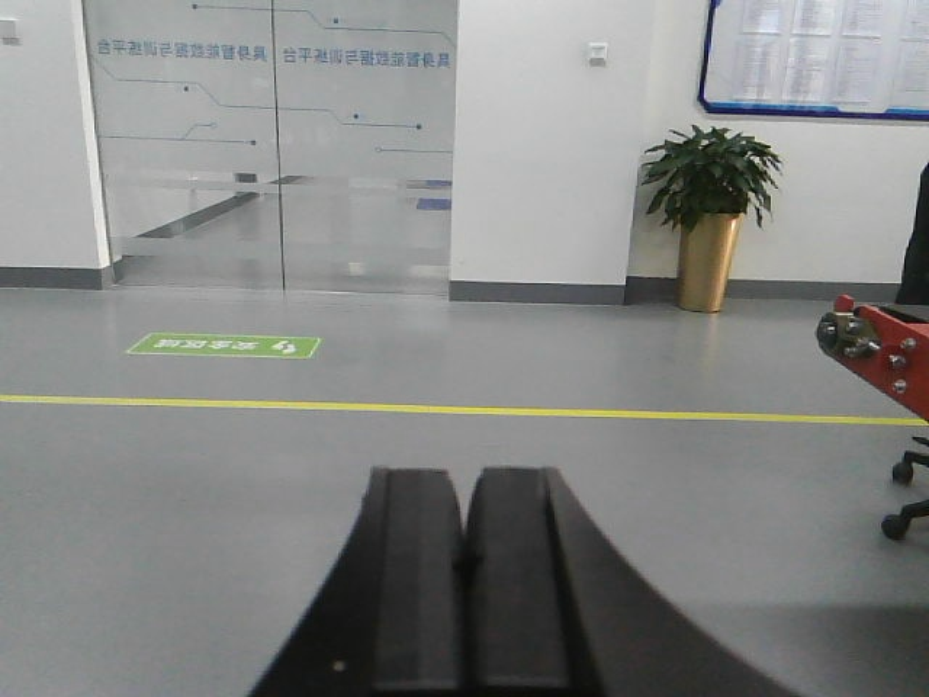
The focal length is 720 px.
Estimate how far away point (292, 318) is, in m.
3.494
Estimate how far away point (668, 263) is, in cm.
398.4
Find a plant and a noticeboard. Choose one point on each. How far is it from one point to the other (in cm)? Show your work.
Plant: pixel (717, 170), depth ≈ 357.0 cm
Noticeboard: pixel (839, 58), depth ≈ 381.3 cm
Offset in the image plane ≈ 96.5 cm
Depth offset = 381.3 − 357.0 = 24.3 cm
Total distance = √(offset in the image plane² + depth offset²) = √(96.5² + 24.3²) = 99.5 cm
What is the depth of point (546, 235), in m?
3.840
